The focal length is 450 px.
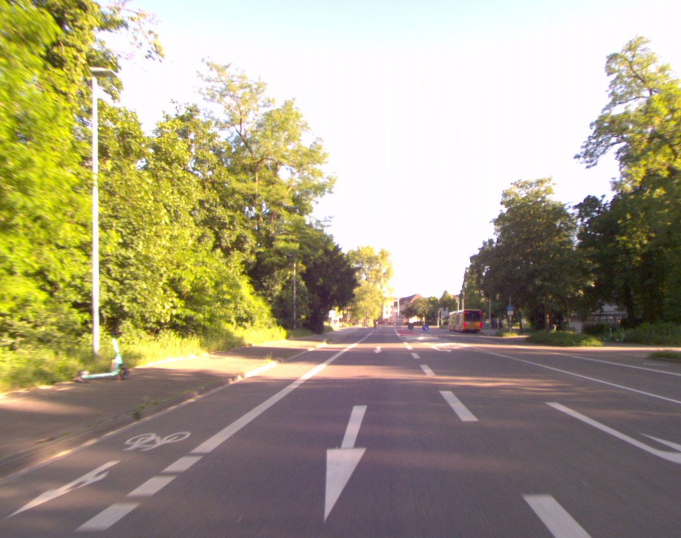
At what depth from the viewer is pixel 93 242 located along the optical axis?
13718 mm

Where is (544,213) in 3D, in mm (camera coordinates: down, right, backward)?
(-4154, 15669, -34037)

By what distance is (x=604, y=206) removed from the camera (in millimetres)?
38647

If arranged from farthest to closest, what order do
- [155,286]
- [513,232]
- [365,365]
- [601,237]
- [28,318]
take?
[601,237]
[513,232]
[155,286]
[365,365]
[28,318]

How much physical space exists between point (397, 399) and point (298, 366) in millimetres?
8079

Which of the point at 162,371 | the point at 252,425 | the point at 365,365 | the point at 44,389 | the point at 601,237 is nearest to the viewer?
the point at 252,425

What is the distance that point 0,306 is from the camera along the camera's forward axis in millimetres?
10212

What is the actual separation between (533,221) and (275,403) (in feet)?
99.2

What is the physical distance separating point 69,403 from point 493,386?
933 centimetres

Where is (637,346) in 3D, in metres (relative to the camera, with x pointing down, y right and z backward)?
(4.73, 18.34, -26.14)

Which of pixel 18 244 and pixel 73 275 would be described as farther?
pixel 73 275

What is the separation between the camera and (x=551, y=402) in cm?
856

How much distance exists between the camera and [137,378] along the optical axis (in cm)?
1272

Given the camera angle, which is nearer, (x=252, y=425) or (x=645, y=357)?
(x=252, y=425)

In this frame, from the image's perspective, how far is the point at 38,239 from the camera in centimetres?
1281

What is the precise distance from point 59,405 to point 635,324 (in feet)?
130

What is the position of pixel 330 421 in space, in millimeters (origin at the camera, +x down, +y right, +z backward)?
(2600, -133, -7489)

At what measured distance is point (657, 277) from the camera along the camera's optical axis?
33.6 metres

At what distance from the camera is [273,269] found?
39.4m

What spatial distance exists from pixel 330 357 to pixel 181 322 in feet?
24.1

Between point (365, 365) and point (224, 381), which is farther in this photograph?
point (365, 365)

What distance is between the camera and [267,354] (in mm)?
21003

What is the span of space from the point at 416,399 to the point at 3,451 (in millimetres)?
6780
